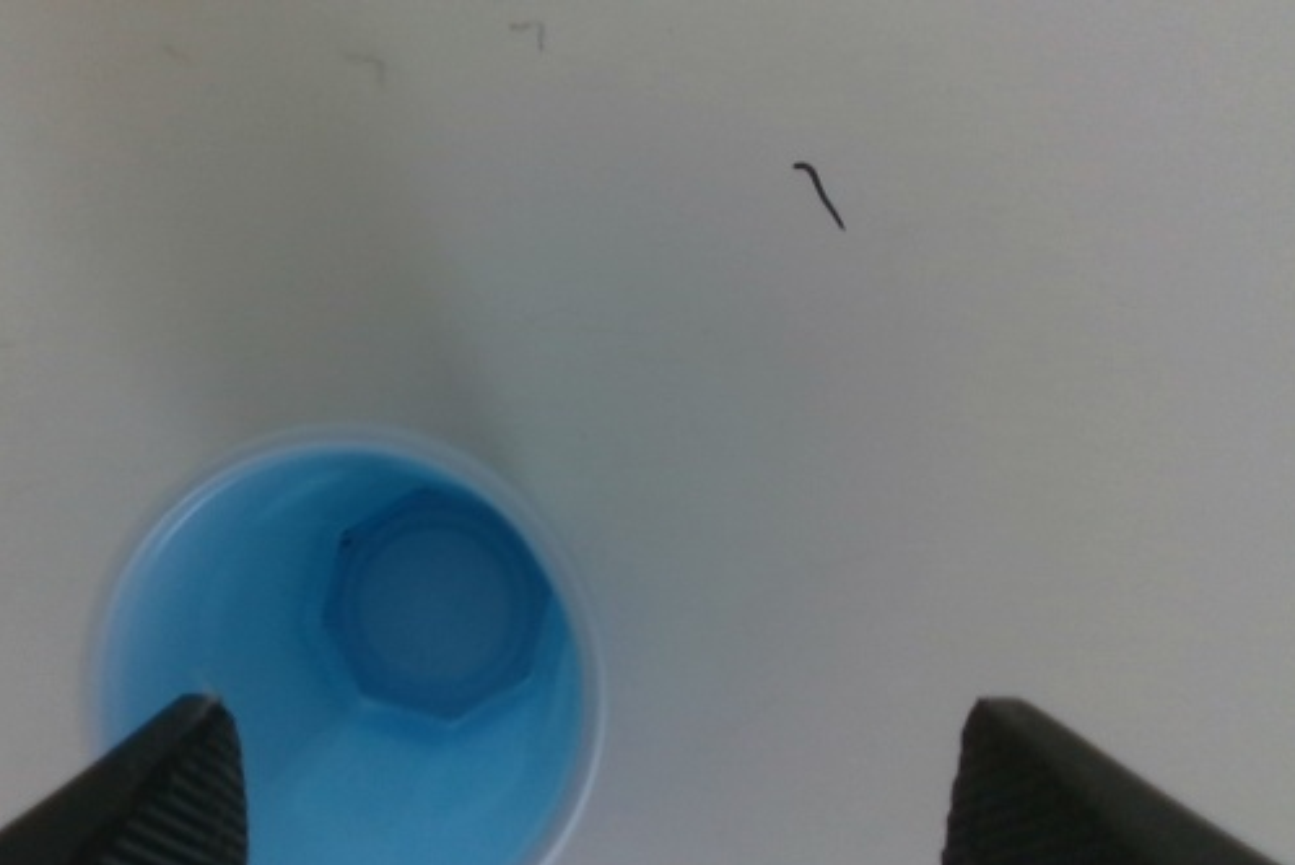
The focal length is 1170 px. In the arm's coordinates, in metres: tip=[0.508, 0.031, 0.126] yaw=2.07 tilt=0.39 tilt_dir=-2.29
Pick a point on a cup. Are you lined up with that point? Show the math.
Cup: pixel (354, 668)
Going straight down, the gripper lands at: (651, 628)
Gap right in the picture ≈ -0.061 m
Gap up in the picture ≈ -0.010 m
Picture right, in the arm's axes = (cos(yaw), sin(yaw)) = (cos(2.07), sin(2.07)) = (-0.479, 0.878)
Picture up, in the arm's axes = (-sin(yaw), cos(yaw)) = (-0.878, -0.479)
Move = gap right × picture right + gap up × picture up = -0.061 × (-0.479, 0.878) + (-0.010) × (-0.878, -0.479) = (0.038, -0.049) m
New position = tip + move = (0.508, 0.031) + (0.038, -0.049) = (0.546, -0.018) m
Length of the move = √(0.038² + (-0.049)²) = 0.062 m
Lined up (within 0.02 m)? 0.062 ≥ 0.02, so no
